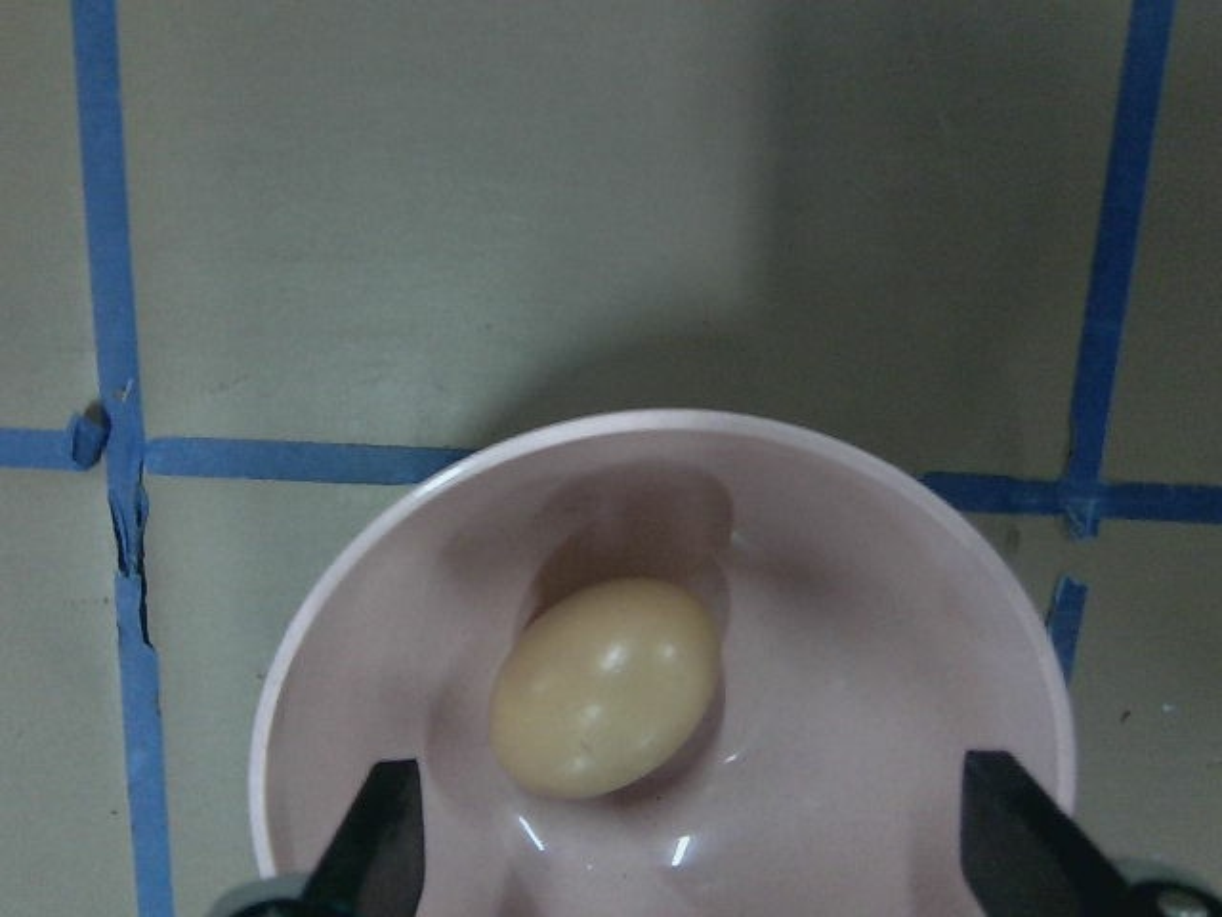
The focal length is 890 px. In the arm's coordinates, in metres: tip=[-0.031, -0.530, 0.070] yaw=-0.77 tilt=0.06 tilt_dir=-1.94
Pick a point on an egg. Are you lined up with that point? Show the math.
Egg: at (604, 686)
Where the gripper would land: (671, 704)
Gap right in the picture ≈ -0.015 m
Gap up in the picture ≈ 0.005 m
Picture right, in the arm's axes = (cos(yaw), sin(yaw)) = (cos(-0.77), sin(-0.77)) = (0.718, -0.696)
Picture up, in the arm's axes = (-sin(yaw), cos(yaw)) = (0.696, 0.718)
Move = gap right × picture right + gap up × picture up = -0.015 × (0.718, -0.696) + 0.005 × (0.696, 0.718) = (-0.007, 0.014) m
Target = tip + move = (-0.031, -0.530) + (-0.007, 0.014) = (-0.038, -0.516) m
Length of the move = √((-0.007)² + 0.014²) = 0.016 m
Lined up (within 0.02 m)? 0.016 < 0.02, so yes
